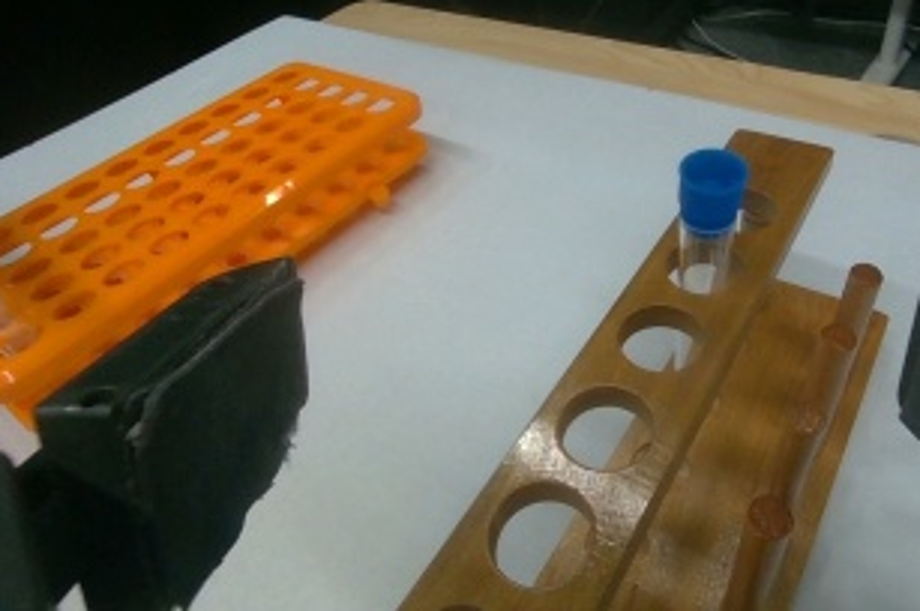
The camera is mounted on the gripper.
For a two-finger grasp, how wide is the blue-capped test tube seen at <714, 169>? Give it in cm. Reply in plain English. About 1.3 cm, judging by the image.
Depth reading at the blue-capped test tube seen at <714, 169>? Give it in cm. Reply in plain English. About 16.2 cm from the camera.
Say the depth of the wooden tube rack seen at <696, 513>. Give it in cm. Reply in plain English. That's 20.8 cm.
